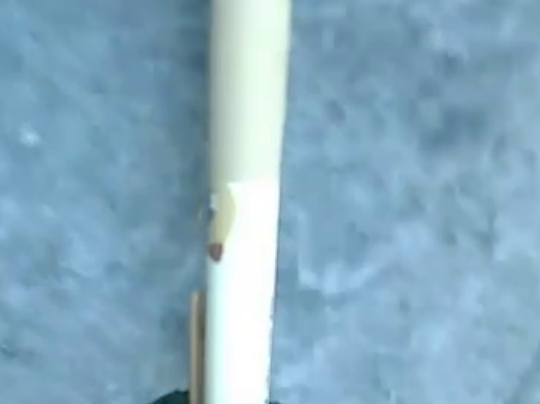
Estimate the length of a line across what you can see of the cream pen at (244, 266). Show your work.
Actual span ≈ 1.1 cm
Opposite edges: (207, 264), (276, 268)
Apparent span = √((276 − 207)² + (268 − 264)²) = 69 px
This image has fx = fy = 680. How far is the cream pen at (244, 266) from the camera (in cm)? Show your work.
Depth = focal length × actual span ÷ apparent span = 680 × 1.1 ÷ 69 = 10.8 cm
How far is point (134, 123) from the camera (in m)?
0.116
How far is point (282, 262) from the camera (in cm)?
12.5
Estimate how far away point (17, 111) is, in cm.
11.5
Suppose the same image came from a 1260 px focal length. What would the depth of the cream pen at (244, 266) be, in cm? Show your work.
Depth = focal length × actual span ÷ apparent span = 1260 × 1.1 ÷ 69 = 20.1 cm
